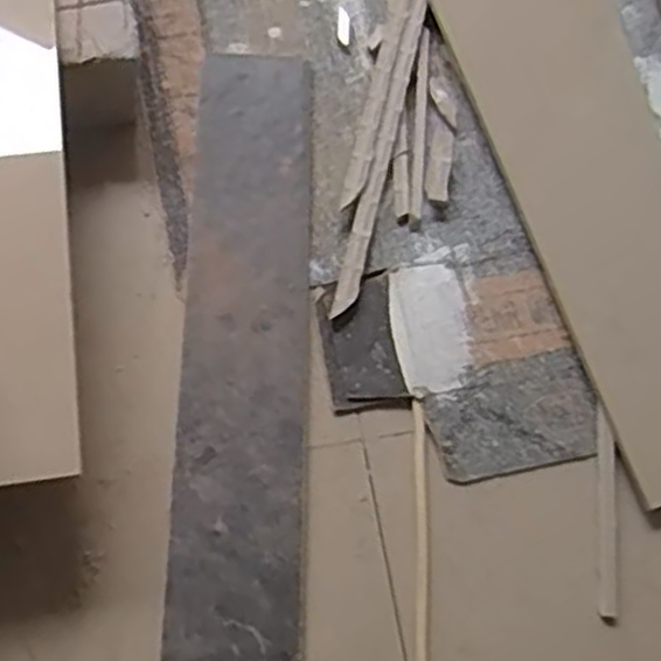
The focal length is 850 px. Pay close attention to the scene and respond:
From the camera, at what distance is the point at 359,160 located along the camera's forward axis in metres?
0.561

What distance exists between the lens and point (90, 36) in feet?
1.695

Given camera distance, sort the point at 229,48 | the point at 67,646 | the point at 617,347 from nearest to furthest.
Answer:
1. the point at 67,646
2. the point at 617,347
3. the point at 229,48

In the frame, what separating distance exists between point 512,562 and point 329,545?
0.108m

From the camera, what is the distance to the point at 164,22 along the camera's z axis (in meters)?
0.607

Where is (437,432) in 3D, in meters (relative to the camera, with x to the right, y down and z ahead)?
(0.066, 0.063, 0.518)

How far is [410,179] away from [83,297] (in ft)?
0.748

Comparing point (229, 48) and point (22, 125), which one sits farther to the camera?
point (229, 48)

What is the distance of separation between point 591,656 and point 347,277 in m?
0.267

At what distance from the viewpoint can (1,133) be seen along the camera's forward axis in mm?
484

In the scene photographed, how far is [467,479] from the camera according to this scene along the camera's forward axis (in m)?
0.511

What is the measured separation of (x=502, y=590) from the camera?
1.608 ft

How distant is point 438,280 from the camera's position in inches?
21.76

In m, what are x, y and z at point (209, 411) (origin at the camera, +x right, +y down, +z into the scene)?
(-0.072, 0.049, 0.509)

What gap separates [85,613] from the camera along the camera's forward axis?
47.3cm

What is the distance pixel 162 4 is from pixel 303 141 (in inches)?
6.02

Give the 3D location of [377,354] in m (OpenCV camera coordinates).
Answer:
(0.030, 0.015, 0.531)

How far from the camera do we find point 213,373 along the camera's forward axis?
0.517 m

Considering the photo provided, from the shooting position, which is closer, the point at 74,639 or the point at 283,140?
the point at 74,639

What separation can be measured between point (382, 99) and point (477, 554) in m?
0.306

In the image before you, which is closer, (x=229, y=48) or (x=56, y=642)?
(x=56, y=642)

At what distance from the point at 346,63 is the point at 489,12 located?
513 mm

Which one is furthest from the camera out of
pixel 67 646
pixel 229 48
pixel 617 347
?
pixel 229 48
